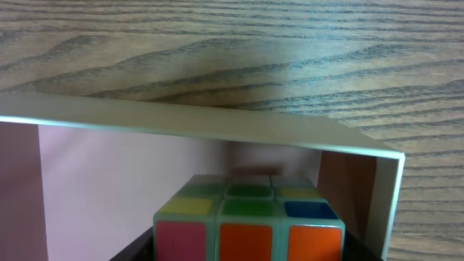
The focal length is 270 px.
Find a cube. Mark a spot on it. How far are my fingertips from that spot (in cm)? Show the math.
Where the fingertips would meet: pixel (243, 242), depth: about 9.5 cm
Cube: pixel (248, 224), depth: about 7.7 cm
Ahead = object depth - fingertip depth = 7.7 - 9.5 = -1.8 cm
Right of the fingertips: about 0.1 cm
Down from the fingertips: about -1.2 cm
Total distance = sqrt(ahead^2 + right^2 + down^2) = sqrt((-1.8)^2 + 0.1^2 + (-1.2)^2) = 2.2 cm
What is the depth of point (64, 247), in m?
0.192
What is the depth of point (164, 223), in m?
0.077
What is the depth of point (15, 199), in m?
0.162
